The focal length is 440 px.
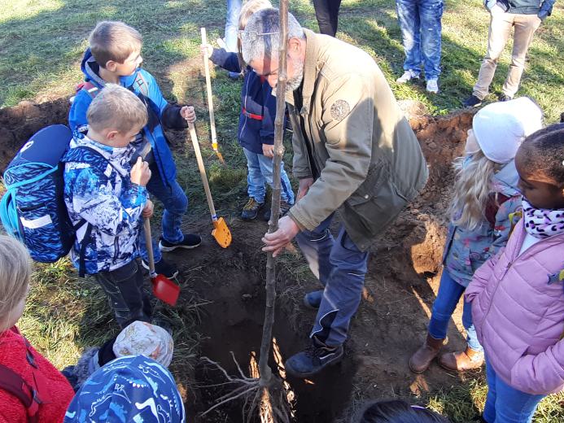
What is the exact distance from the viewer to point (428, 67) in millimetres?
6375

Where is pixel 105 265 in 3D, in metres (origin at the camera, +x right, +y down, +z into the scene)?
(-1.02, 0.31, 2.50)

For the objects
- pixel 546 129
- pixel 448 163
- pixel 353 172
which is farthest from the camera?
pixel 448 163

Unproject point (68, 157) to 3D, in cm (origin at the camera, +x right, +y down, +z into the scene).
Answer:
(-109, -28, 222)

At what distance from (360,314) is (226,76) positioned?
16.3 ft

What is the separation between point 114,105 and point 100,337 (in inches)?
68.0

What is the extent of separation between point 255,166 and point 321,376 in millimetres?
1998

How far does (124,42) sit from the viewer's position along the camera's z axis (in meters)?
2.82

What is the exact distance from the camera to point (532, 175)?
167 cm

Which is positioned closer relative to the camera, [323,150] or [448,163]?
[323,150]

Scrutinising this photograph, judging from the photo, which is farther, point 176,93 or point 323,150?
point 176,93

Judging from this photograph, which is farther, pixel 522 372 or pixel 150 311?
pixel 150 311

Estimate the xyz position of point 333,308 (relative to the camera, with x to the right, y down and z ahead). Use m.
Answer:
(0.32, 0.62, 2.78)

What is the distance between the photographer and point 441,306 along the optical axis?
2739 millimetres

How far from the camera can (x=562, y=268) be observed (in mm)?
1667

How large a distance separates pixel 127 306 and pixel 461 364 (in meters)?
2.23

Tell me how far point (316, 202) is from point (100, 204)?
1.11 m

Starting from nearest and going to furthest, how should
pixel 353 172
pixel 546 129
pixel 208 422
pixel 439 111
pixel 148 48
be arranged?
pixel 546 129 < pixel 353 172 < pixel 208 422 < pixel 439 111 < pixel 148 48

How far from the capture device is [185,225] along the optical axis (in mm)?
4287

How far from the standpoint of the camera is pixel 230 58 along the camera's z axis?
4.07 metres

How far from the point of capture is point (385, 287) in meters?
3.63

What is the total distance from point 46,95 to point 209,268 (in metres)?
4.66

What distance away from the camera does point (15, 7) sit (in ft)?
37.9
